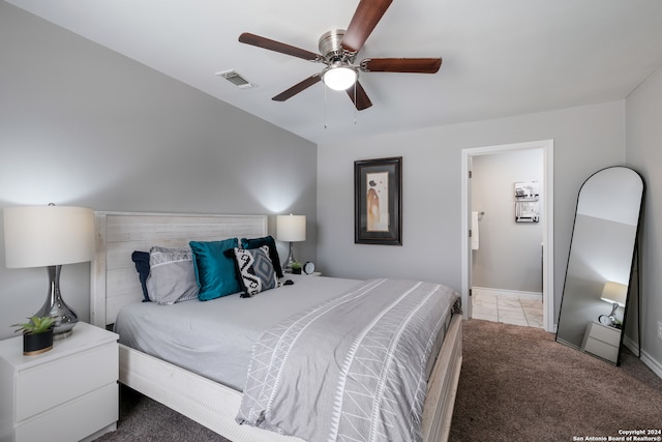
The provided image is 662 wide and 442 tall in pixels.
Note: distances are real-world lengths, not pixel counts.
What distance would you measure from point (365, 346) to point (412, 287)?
1193mm

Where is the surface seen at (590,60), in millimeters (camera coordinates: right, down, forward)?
(1975, -1222, 2279)

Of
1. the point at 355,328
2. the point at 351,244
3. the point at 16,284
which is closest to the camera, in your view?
the point at 355,328

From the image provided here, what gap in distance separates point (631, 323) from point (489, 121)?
249 centimetres

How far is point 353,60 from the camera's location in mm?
1904

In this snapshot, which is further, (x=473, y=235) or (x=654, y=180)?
(x=473, y=235)

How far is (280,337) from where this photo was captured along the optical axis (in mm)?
1424

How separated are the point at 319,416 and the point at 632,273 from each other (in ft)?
10.2

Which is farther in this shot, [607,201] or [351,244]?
[351,244]

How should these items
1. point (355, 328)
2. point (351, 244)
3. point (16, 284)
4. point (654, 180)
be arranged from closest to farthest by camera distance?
point (355, 328) → point (16, 284) → point (654, 180) → point (351, 244)

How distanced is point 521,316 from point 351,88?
3.60 m

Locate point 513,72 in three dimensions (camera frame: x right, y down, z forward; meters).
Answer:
(1.50, -1.21, 2.45)

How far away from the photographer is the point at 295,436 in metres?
1.25

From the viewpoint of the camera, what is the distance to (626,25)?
6.14 feet

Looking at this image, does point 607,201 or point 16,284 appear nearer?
point 16,284

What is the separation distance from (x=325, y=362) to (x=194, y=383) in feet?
2.69

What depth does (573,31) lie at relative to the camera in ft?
6.33

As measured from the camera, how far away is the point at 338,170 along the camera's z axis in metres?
4.51

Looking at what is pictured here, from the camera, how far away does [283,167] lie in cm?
394

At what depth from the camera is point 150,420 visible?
6.08 ft

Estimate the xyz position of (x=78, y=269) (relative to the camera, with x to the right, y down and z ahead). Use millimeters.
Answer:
(-1703, 327, 2014)

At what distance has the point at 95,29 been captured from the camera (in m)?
1.96

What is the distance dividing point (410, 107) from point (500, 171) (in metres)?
2.66
